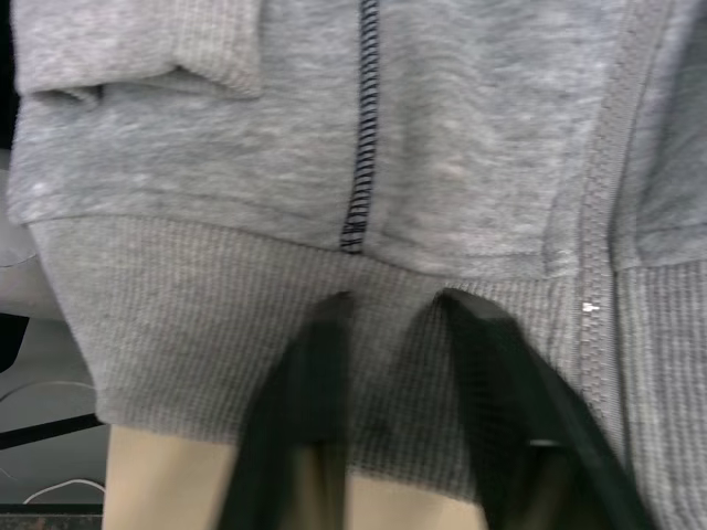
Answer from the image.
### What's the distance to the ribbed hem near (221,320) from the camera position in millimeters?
98

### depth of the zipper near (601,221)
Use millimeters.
95

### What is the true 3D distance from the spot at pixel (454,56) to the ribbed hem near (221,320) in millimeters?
79

